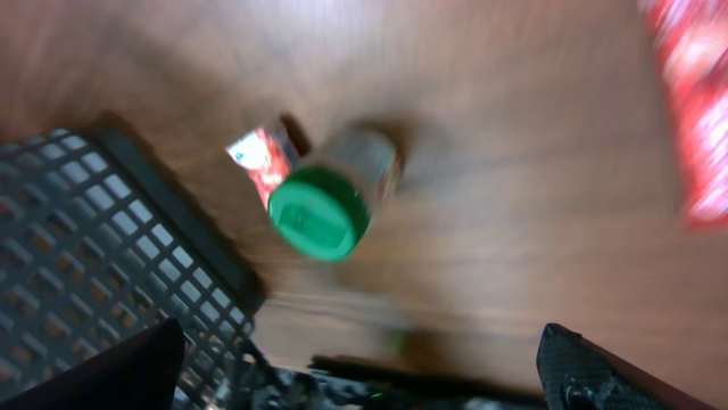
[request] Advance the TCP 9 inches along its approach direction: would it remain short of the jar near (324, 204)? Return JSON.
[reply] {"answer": false}
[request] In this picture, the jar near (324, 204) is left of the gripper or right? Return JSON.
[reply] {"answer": "left"}
